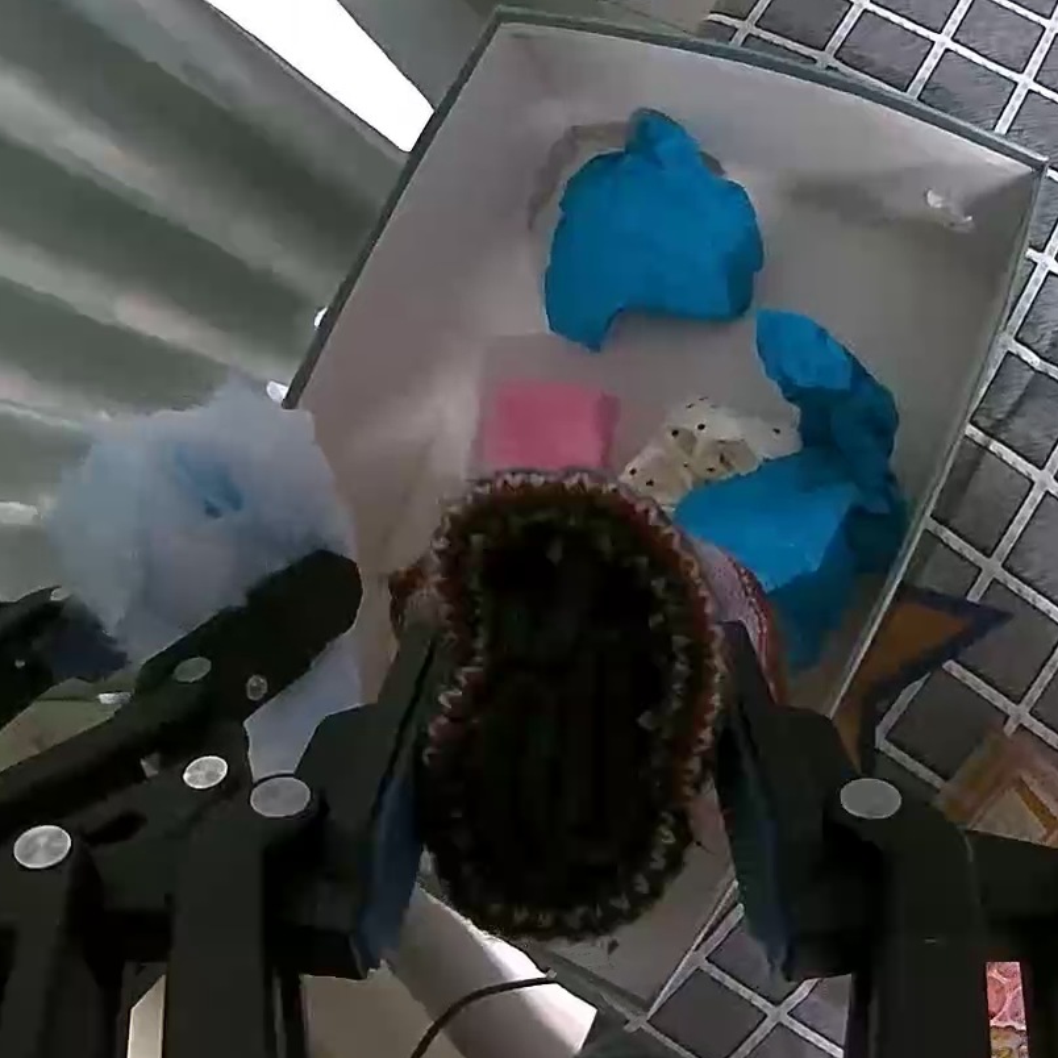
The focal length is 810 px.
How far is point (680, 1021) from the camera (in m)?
0.263
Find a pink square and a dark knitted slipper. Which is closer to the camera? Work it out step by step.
Pink square: pixel (549, 425), depth ~ 31.7 cm
Dark knitted slipper: pixel (569, 708), depth ~ 8.6 cm
Comparison: 8.6 < 31.7
Closer: dark knitted slipper
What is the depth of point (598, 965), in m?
0.203
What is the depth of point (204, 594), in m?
0.139
